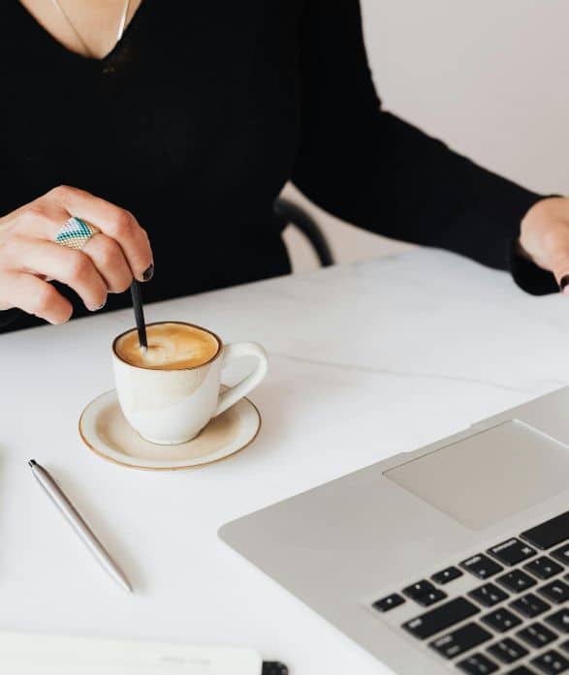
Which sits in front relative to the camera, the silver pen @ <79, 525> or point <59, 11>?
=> silver pen @ <79, 525>
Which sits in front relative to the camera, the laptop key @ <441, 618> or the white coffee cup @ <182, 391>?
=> laptop key
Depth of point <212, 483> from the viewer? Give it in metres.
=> 0.921
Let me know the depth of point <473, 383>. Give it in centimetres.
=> 104.8
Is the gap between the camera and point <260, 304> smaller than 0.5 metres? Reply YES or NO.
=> NO
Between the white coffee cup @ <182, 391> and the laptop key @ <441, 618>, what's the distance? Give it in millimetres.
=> 238
